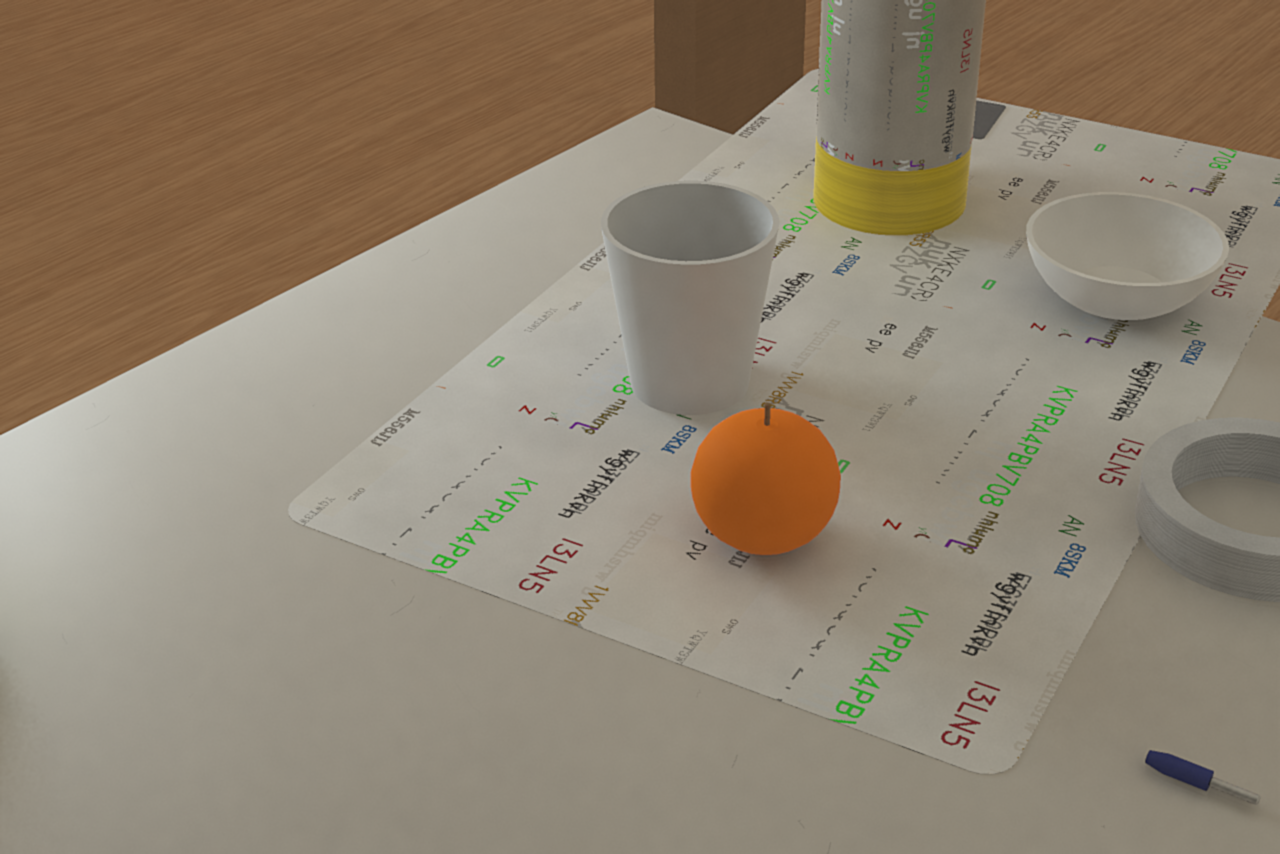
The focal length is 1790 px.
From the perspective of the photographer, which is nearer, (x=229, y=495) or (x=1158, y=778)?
(x=1158, y=778)

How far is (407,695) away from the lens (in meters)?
0.703

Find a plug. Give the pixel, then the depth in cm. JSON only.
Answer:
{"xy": [1196, 775], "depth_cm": 65.1}

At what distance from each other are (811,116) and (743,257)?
359mm

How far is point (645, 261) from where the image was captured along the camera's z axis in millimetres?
806

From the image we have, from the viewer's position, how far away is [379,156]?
8.121 ft

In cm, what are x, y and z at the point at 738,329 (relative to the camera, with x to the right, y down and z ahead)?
(4.6, -4.5, 83.5)

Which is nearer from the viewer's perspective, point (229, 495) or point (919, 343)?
point (229, 495)

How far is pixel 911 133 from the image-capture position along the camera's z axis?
0.971 m

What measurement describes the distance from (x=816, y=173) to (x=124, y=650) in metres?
0.491

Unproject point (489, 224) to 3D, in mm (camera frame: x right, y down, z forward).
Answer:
(-86, -116, 1026)

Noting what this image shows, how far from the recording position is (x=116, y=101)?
8.667ft

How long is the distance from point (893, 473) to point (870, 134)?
23.9 cm

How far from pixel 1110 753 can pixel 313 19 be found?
2.461 metres

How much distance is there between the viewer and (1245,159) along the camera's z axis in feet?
3.539

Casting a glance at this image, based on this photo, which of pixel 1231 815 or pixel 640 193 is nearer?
pixel 1231 815

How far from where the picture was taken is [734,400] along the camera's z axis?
86.6 cm

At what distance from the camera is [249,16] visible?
2912 millimetres
